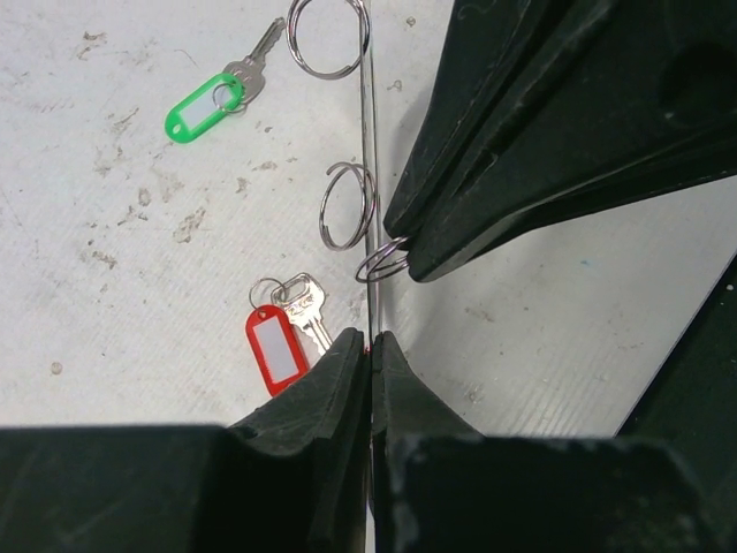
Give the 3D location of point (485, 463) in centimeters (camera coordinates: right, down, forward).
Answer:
(0.7, 1.2, 3.1)

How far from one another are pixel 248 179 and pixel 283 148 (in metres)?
0.025

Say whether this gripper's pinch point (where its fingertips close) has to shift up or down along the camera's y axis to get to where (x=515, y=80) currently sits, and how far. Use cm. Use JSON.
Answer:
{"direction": "up", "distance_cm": 4.8}

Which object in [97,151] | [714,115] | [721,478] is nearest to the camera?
[714,115]

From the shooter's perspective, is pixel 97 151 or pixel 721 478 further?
pixel 97 151

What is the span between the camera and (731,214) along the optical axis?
218 millimetres

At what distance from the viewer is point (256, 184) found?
10.29 inches

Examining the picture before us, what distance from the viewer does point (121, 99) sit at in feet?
0.937

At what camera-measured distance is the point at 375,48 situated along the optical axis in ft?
0.863

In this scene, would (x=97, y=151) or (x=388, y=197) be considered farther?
(x=97, y=151)

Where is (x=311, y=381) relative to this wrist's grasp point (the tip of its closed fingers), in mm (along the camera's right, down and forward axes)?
(-12, 2, -49)

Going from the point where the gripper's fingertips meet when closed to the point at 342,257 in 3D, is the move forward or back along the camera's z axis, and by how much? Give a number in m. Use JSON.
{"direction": "forward", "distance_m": 0.097}

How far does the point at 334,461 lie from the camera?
75 millimetres

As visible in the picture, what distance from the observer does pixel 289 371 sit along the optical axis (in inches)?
9.35

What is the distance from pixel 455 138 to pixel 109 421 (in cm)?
24.0

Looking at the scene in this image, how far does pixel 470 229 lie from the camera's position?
0.094 meters

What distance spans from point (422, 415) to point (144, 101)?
26.9cm

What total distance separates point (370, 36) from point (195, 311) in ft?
0.558

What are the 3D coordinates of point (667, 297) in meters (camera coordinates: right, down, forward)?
(0.134, 0.010, 0.217)

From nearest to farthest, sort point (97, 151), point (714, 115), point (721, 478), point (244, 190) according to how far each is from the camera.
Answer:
point (714, 115)
point (721, 478)
point (244, 190)
point (97, 151)

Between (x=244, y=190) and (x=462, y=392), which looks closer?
(x=462, y=392)

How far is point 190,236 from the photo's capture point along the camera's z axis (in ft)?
0.862

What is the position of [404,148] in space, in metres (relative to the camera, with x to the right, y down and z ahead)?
(0.018, -0.064, 0.250)

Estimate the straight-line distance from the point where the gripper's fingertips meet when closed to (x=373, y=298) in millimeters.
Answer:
89

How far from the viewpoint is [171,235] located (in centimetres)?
26.5

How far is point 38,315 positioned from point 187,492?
0.950 feet

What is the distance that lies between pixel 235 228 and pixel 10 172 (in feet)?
0.471
